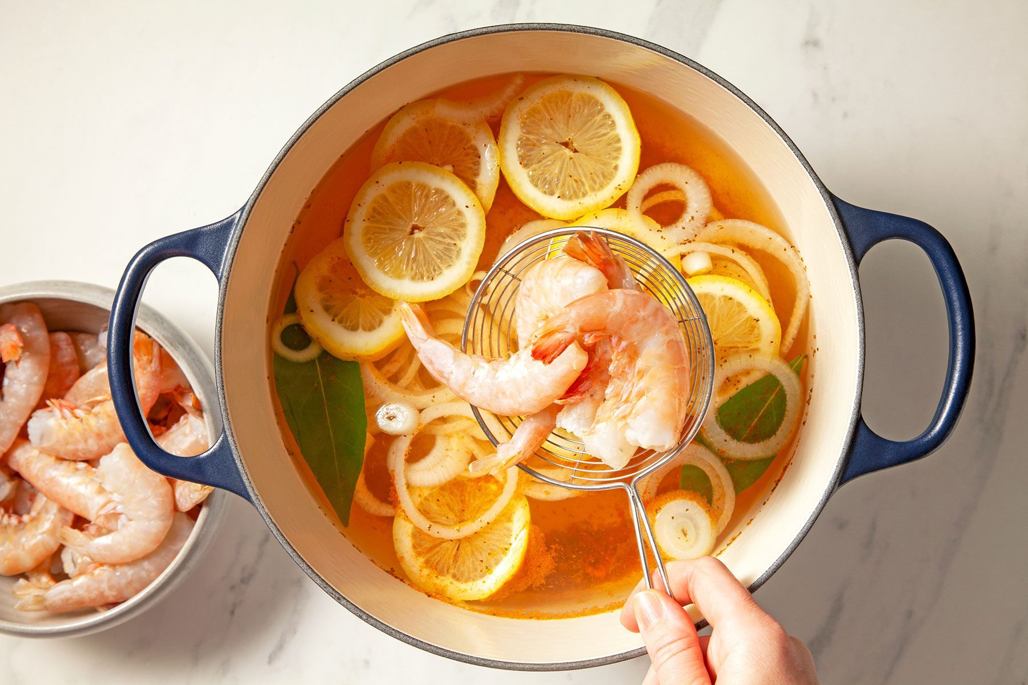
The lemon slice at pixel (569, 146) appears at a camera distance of 40.1 centimeters.
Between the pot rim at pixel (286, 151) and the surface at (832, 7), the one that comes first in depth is the pot rim at pixel (286, 151).
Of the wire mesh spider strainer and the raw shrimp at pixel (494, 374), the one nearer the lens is the raw shrimp.
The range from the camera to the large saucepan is 38.4 centimeters.
